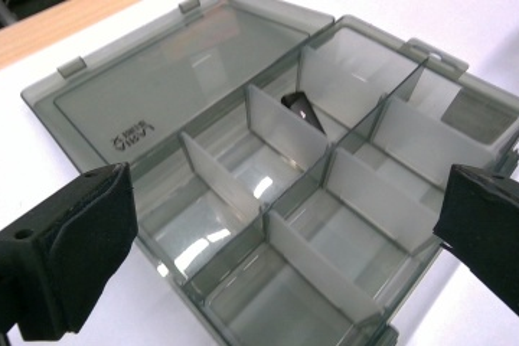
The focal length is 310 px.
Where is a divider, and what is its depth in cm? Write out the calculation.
Pixel: (345, 294)
Edges: (268, 225), (370, 316)
Size in the image = sqrt((370 - 268)^2 + (316 - 225)^2) = 137 px
True size ≈ 5.8 cm
Depth = focal length * true size / size in the image = 310 * 5.8 / 137 = 13.1 cm
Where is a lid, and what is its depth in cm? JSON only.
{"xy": [116, 101], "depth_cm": 23.4}
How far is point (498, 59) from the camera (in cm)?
25.2
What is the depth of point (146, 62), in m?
0.257
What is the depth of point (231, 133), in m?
0.215
